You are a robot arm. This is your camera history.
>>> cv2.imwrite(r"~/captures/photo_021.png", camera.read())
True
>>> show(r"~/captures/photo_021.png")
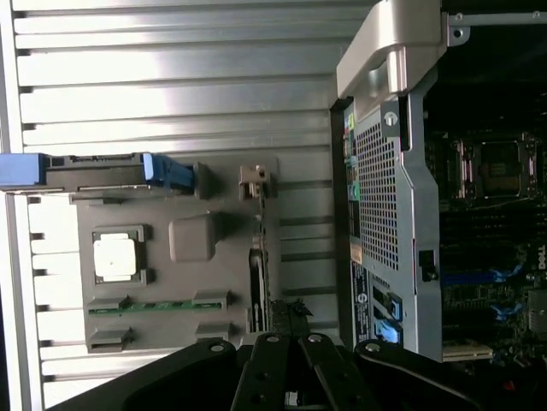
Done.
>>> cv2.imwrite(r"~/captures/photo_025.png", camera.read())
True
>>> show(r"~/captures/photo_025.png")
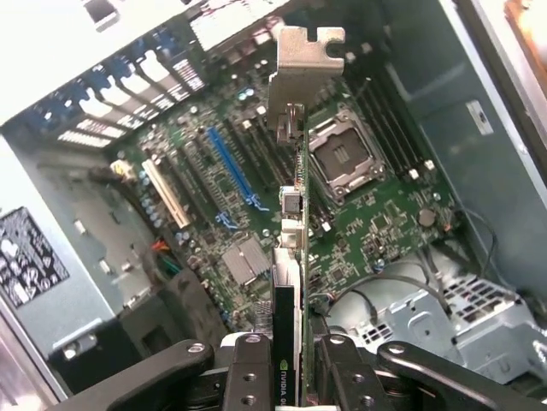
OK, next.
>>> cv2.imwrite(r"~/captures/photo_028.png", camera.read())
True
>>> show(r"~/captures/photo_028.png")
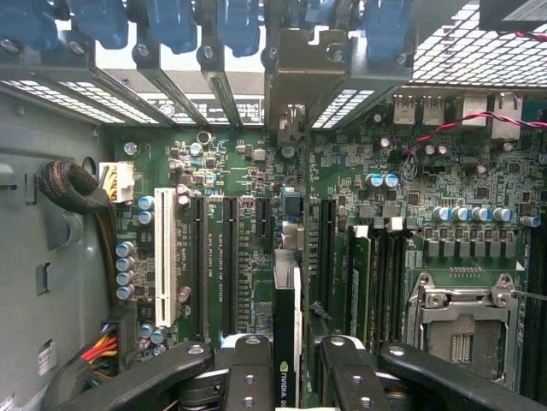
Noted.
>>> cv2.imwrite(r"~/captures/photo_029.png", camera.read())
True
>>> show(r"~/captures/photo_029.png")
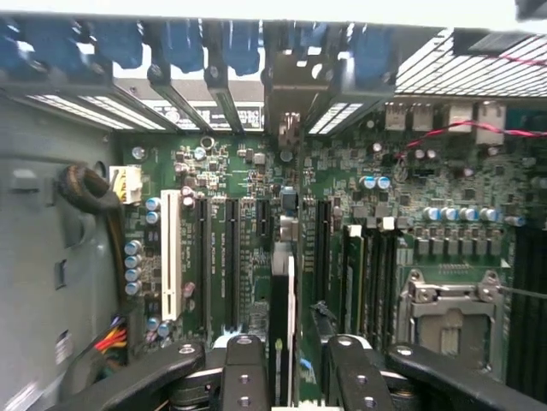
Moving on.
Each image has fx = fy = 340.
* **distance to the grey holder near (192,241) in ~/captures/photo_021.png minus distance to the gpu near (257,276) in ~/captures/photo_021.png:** -6.7 cm.
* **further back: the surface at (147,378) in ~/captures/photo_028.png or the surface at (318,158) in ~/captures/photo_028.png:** The surface at (318,158) in ~/captures/photo_028.png.
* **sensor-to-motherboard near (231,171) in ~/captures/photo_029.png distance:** 22.9 cm.
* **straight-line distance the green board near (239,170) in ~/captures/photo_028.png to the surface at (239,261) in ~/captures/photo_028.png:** 5.9 cm.
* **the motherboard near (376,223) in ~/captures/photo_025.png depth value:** 39.6 cm.
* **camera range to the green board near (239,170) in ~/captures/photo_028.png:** 21.6 cm.
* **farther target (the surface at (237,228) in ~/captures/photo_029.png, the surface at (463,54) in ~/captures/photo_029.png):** The surface at (237,228) in ~/captures/photo_029.png.
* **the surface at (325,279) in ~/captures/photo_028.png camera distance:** 21.9 cm.
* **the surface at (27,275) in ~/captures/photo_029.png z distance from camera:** 14.8 cm.
